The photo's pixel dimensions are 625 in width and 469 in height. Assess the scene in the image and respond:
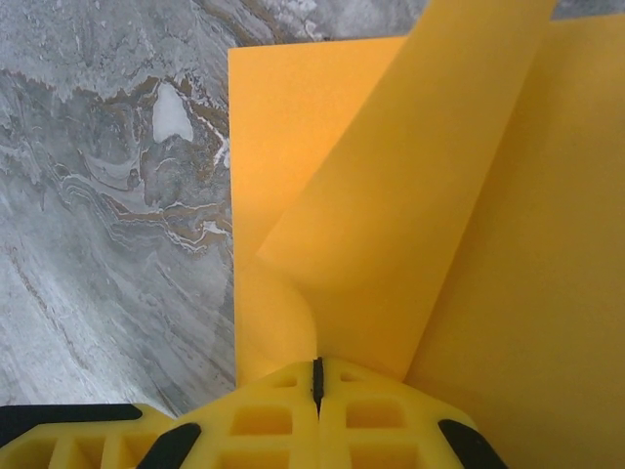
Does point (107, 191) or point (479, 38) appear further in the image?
point (107, 191)

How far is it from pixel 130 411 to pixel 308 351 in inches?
2.34

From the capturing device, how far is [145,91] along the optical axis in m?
0.122

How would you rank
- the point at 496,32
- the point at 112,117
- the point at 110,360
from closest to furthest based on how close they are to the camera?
the point at 496,32 → the point at 112,117 → the point at 110,360

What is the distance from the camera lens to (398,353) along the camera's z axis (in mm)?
84

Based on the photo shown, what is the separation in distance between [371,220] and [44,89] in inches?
6.84

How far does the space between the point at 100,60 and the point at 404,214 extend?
0.415 feet

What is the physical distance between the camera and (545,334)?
0.214ft

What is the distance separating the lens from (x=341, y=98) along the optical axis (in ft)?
0.259

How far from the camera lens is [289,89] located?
8.6 centimetres

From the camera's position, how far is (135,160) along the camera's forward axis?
0.134m

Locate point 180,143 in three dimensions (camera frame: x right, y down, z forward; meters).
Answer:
(-0.041, -0.028, 0.116)

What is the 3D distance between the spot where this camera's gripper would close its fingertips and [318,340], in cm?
0.9

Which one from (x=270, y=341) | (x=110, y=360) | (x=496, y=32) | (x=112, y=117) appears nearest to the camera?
(x=496, y=32)

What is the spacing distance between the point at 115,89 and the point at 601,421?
15.9cm

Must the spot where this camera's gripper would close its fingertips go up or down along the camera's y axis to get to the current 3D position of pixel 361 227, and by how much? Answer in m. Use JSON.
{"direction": "up", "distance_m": 0.037}

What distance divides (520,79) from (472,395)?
58 mm

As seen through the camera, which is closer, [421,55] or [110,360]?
[421,55]

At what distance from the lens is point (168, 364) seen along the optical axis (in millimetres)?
148

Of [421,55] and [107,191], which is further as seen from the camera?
[107,191]

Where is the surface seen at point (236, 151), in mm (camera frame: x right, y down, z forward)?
(-20, -22, 99)

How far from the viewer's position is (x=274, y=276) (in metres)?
0.102

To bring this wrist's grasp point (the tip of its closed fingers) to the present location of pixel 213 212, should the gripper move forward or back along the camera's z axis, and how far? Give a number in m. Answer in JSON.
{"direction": "forward", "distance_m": 0.019}

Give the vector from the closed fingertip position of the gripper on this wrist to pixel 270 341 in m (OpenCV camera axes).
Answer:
(-0.013, -0.005, 0.014)

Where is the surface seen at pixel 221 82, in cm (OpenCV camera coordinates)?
(-2.4, -4.0, 10.0)

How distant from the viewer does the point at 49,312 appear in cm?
23.1

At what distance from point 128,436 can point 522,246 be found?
0.361ft
